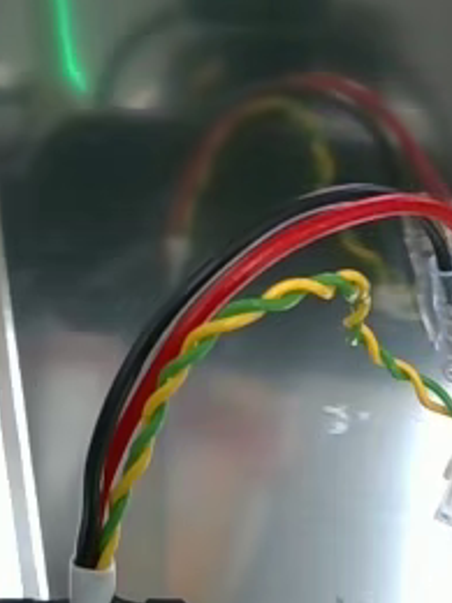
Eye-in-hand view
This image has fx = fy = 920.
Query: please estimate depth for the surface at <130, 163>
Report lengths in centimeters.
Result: It's about 13.4 cm away.
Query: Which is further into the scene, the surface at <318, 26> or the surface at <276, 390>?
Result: The farther one is the surface at <276, 390>.
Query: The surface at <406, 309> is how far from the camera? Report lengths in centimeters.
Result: Maybe 14.1 cm.
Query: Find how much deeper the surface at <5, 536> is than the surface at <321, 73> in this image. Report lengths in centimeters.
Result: About 3.2 cm further away.
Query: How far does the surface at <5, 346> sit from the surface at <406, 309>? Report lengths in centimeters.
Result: roughly 6.2 cm
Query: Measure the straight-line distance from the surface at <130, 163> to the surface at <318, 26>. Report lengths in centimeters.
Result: Estimated: 3.3 cm.
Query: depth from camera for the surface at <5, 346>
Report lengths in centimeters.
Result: 14.7 cm from the camera.
